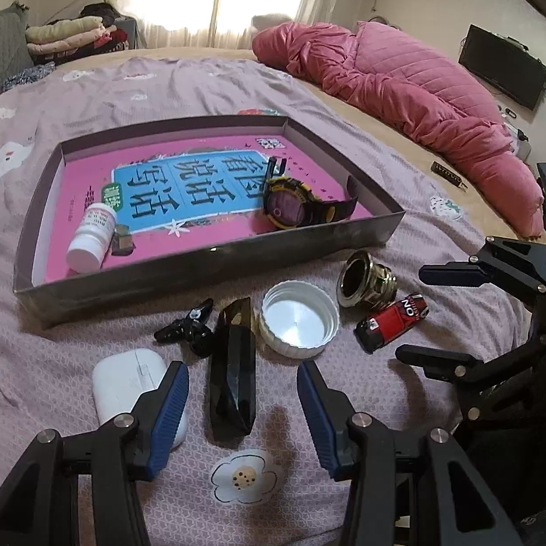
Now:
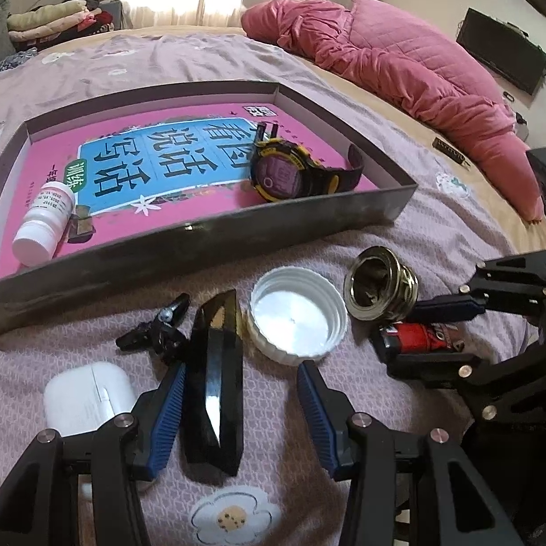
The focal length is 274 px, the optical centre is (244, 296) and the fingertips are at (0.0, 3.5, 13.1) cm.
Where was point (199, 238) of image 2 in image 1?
[221, 257]
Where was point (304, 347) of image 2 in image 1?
[304, 343]
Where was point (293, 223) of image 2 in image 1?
[297, 246]
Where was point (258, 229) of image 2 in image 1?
[269, 251]
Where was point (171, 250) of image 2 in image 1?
[199, 266]
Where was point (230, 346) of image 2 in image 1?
[246, 342]
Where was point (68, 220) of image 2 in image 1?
[112, 236]
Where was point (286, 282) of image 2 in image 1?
[291, 293]
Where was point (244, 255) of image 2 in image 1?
[257, 271]
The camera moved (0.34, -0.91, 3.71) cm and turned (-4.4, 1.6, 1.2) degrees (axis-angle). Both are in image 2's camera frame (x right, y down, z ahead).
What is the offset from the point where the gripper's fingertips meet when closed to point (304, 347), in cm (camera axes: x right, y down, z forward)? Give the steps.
Match in image 1: (304, 343)
Lens distortion: small
Without the rotation = (304, 343) rotated by (4.4, -1.6, -1.2) degrees = (296, 320)
Disparity in y = 320 − 347 = -27 px
Pixels from centre = 320 − 296 = 24 px
Depth = (focal length × move down − pixels from centre × move ahead) ÷ disparity = (274 × (-0.91) − 24 × 3.71) ÷ (-27) = (-249.34 − 89.04) ÷ (-27) = -338.38 ÷ (-27) = 12.5 cm
Right of the camera = (x − centre x) × depth ÷ focal length = (304 − 244) × 12.5 ÷ 274 = 2.7 cm
Down from the camera = (y − centre y) × depth ÷ focal length = (347 − 296) × 12.5 ÷ 274 = 2.3 cm
From the fingertips = (right, down, depth) − fingertips = (2.7, 2.3, 12.5) − (0.0, 3.5, 13.1) = (2.7, -1.2, -0.6) cm
Between the fingers? maybe
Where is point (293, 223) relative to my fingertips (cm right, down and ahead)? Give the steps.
Match in image 1: (297, 246)
Lens distortion: small
Without the rotation = (297, 246) rotated by (4.4, -1.6, -1.2) degrees = (289, 223)
Disparity in x = 289 − 293 = -4 px, too small to triangulate
Depth by eye ≈ 14.4 cm
Right of the camera ≈ 2.7 cm
Down from the camera ≈ -4.0 cm
From the fingertips = (right, down, depth) − fingertips = (2.7, -4.0, 14.4) − (0.0, 3.5, 13.1) = (2.7, -7.5, 1.3) cm
Between the fingers? no
